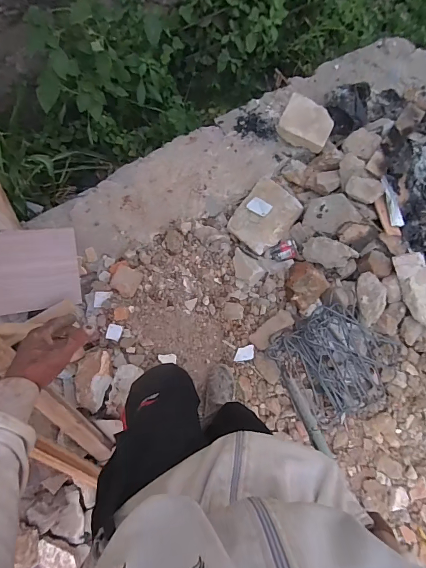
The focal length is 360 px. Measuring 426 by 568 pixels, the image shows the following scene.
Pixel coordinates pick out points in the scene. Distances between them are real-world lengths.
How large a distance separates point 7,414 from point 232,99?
2.073m

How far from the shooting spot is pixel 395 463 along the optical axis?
4.548 ft

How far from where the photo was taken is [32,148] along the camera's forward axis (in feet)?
5.685

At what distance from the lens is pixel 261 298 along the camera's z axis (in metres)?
1.463

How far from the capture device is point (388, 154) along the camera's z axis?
1.400m

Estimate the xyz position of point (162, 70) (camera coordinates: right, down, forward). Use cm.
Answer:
(-24.8, -105.6, 178.3)

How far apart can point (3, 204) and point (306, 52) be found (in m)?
1.716

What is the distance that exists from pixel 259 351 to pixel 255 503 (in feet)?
3.700

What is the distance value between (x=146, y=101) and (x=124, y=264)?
3.010 ft

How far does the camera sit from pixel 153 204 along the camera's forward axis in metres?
1.505

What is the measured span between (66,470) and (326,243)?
1197mm

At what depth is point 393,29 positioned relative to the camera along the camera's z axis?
2.041m

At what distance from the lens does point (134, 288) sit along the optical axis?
55.90 inches

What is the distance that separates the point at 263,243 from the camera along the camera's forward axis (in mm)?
1383

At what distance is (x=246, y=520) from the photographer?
0.876 feet

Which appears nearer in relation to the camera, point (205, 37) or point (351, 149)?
point (351, 149)

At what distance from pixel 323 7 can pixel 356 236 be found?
1.355 metres

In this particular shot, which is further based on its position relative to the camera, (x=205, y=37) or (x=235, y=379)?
(x=205, y=37)

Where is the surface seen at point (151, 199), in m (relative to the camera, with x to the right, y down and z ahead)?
(-0.257, -0.352, 1.507)

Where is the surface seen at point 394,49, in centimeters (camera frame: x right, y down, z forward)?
(82.7, -106.9, 164.7)

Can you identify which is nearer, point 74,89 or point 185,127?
point 74,89
